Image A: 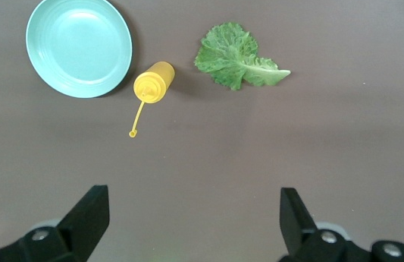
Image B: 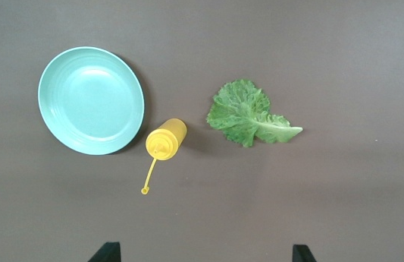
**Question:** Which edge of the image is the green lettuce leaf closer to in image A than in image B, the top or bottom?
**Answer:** Top.

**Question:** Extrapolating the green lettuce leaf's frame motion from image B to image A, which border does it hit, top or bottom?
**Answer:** Top.

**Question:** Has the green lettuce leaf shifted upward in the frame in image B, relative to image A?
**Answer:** No.

